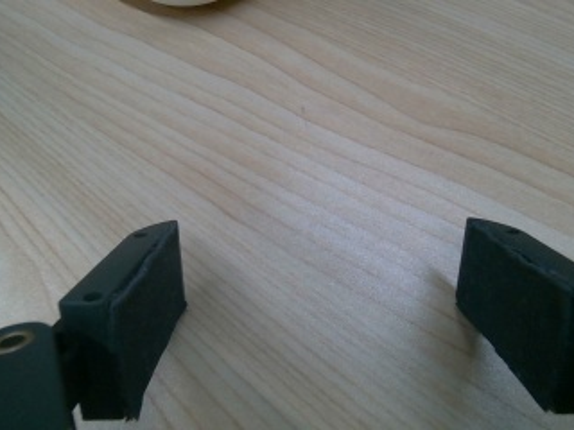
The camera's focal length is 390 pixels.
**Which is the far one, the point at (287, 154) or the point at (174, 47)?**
The point at (174, 47)

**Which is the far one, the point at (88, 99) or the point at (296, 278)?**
The point at (88, 99)

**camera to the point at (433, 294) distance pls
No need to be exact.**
~0.11 meters

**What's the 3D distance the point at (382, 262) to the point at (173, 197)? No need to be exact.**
~0.07 meters

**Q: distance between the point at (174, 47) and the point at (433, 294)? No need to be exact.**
~0.13 meters

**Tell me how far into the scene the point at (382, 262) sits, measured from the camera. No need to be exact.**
~0.11 meters

